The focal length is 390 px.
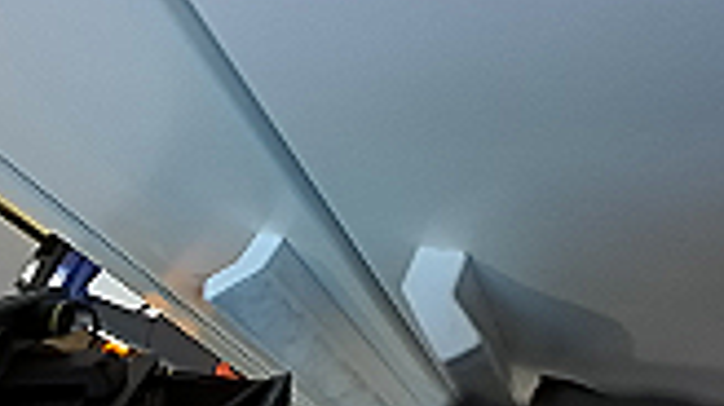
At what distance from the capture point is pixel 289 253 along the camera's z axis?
0.138m

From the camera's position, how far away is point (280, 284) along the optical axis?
137 millimetres

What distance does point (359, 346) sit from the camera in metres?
0.170

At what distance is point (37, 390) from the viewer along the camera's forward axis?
0.610 feet

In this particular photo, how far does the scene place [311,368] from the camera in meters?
0.159

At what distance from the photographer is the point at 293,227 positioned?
0.128 metres

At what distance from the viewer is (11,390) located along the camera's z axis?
0.593ft

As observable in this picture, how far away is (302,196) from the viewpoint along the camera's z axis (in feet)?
0.373
